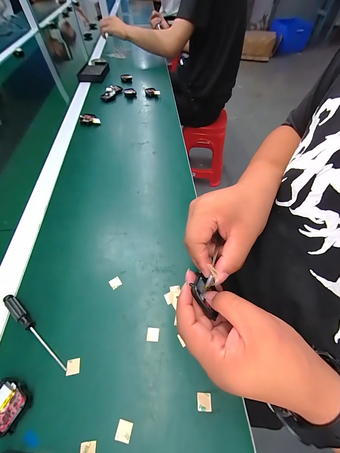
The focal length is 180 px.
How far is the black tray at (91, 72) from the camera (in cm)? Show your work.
Edge pixels: (77, 75), (109, 70)
Real size ≈ 12.6 cm
Apparent size = sqrt((109 - 77)^2 + (75 - 70)^2) = 32 px
Distance from the camera = focal length * real size / apparent size = 180 * 12.6 / 32 = 70.9 cm
